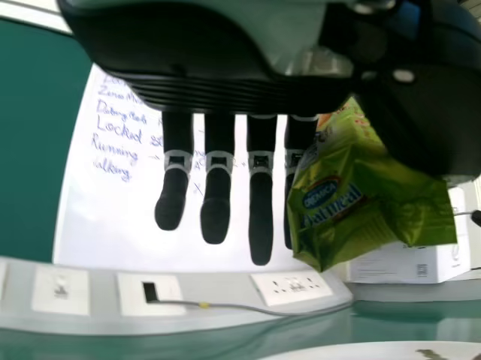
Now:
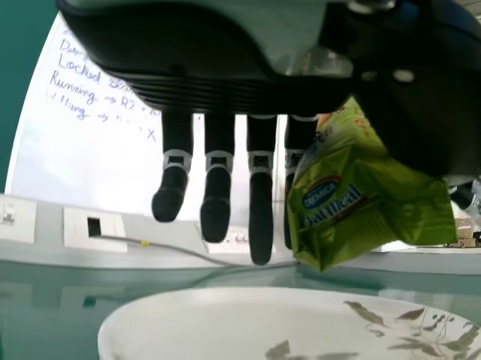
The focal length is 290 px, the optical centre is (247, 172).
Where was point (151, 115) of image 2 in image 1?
[196, 171]
